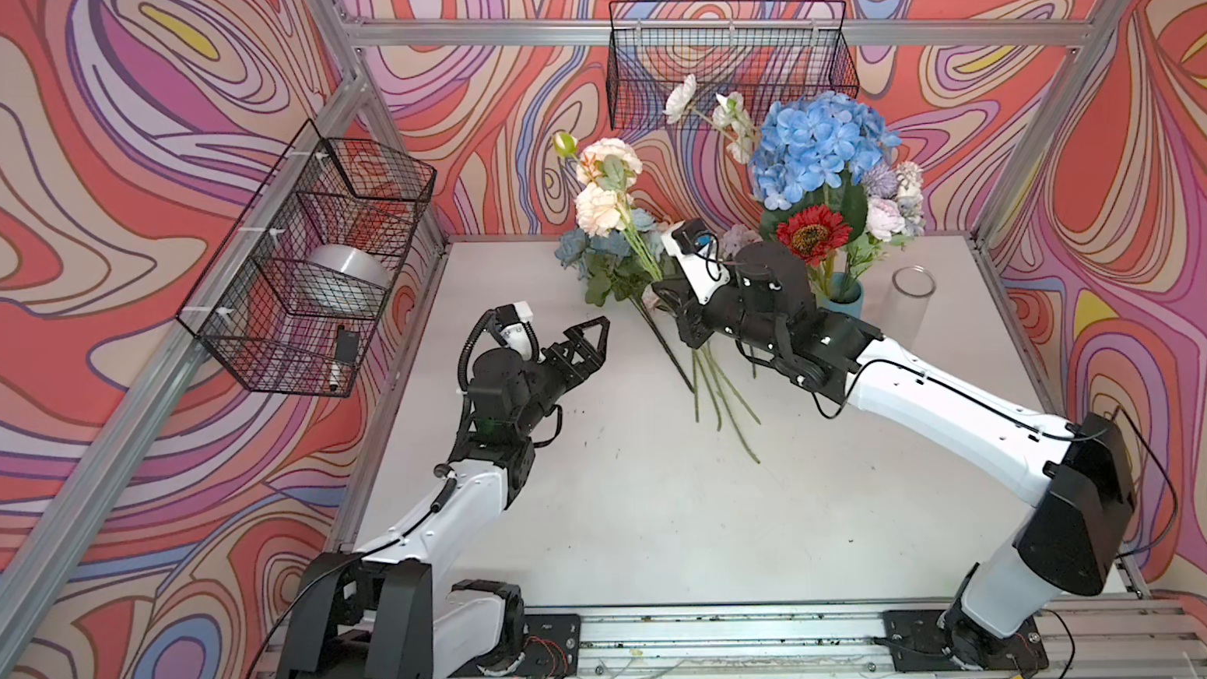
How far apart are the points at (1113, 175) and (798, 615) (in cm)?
82.4
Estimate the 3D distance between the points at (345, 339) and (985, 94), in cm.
112.3
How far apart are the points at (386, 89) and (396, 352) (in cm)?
48.3
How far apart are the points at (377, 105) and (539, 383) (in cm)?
62.4
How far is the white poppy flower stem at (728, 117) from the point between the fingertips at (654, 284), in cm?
26.6
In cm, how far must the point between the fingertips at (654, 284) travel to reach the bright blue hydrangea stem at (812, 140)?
26.3
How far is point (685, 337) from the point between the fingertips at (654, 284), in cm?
10.1
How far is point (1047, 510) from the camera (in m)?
0.438
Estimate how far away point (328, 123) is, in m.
0.867
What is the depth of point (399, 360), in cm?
108.5
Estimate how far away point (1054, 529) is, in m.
0.447
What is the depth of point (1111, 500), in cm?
47.4
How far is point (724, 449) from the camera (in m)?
0.928
